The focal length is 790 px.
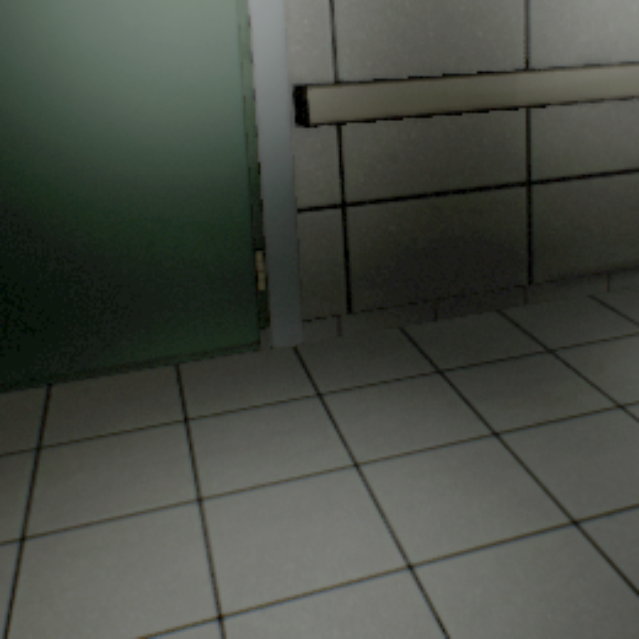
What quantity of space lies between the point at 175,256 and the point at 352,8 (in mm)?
1275

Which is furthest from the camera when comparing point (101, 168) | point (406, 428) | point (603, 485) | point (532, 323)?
point (532, 323)

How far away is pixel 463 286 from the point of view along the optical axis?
147 inches

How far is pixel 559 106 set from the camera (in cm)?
351

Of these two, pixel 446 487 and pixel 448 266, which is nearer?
pixel 446 487

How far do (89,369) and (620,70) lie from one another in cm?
271

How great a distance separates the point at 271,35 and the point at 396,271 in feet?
3.97

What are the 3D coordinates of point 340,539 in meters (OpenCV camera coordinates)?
(0.07, 0.59, 2.40)

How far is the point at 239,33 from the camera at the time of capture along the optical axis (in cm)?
305

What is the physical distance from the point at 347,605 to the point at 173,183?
1.77 metres

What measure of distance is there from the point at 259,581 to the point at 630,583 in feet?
3.14

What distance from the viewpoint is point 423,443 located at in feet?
9.21

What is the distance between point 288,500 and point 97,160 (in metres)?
1.50

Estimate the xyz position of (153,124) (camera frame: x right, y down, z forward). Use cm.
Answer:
(-66, -79, 311)

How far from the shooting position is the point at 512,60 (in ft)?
11.1

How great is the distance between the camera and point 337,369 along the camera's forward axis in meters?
3.35

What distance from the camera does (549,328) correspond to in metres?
3.58

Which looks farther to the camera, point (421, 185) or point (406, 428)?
point (421, 185)

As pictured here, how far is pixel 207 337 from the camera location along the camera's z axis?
11.5 feet

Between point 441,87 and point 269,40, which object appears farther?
point 441,87

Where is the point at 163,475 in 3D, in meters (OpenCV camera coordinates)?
(-0.49, 0.47, 2.76)

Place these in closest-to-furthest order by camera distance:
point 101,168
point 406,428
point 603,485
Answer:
point 603,485, point 406,428, point 101,168

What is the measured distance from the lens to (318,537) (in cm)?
242
